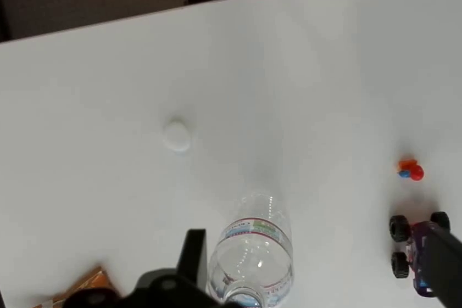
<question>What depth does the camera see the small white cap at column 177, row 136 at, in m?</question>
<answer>I'd estimate 0.417m.</answer>
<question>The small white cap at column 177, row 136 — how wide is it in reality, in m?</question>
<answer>0.029m</answer>
